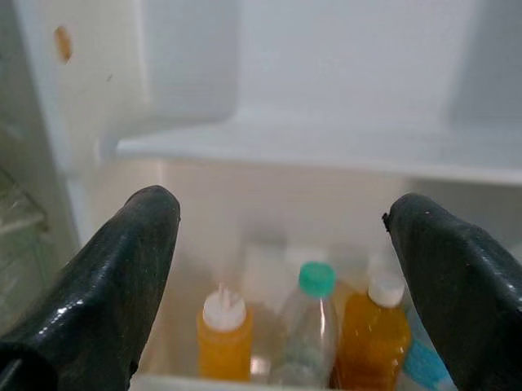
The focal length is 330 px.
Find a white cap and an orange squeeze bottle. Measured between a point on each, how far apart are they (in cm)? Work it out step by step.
White cap: pixel (387, 289), depth ≈ 28.2 cm
Orange squeeze bottle: pixel (223, 336), depth ≈ 29.2 cm
Gap in the image plane ≈ 14.8 cm
Depth gap = 29.2 - 28.2 = 1.0 cm
Distance = sqrt(gap in the image plane^2 + depth gap^2) = sqrt(14.8^2 + 1.0^2) = 14.8 cm
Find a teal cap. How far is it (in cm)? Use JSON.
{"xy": [316, 279], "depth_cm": 27.5}
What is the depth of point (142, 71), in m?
0.245
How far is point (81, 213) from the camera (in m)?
0.203
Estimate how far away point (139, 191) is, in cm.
9.7
